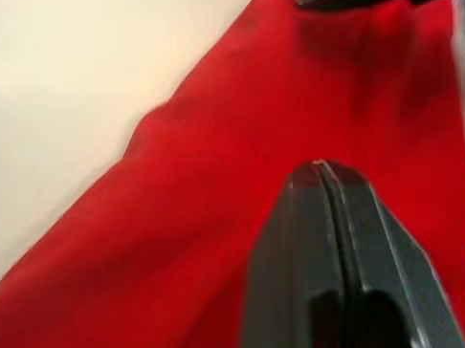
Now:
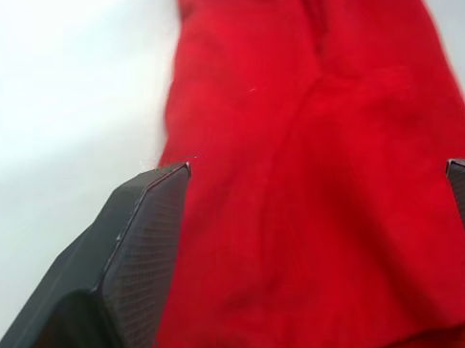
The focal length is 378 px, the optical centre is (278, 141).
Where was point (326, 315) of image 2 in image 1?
out of view
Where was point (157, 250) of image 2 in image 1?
on the gripper
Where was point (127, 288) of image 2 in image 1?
on the gripper
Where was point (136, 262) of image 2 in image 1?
on the gripper
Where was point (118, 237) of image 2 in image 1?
on the gripper
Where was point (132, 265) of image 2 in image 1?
on the gripper
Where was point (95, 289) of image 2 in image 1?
on the gripper
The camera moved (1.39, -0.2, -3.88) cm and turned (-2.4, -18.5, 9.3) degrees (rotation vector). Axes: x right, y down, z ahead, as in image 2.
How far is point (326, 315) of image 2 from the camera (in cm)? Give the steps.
Match in image 1: out of view, so can't triangulate
Depth by eye ~ 14.3 cm
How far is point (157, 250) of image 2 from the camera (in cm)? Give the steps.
Match in image 1: it moves with the camera, so can't triangulate
Depth by eye ~ 7.5 cm
